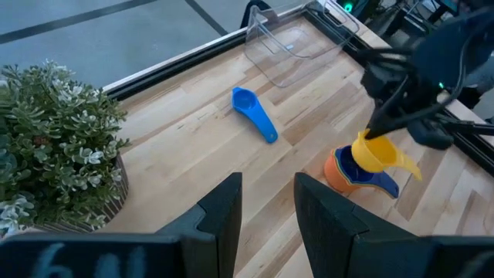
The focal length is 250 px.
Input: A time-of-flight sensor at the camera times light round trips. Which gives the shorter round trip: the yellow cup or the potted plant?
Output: The potted plant.
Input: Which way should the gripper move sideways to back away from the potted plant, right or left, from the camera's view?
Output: Right.
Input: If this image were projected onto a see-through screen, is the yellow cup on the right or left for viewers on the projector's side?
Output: Right.
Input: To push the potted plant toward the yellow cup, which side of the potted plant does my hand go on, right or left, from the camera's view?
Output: Left.
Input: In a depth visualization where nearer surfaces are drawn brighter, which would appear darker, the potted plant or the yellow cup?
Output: The yellow cup.
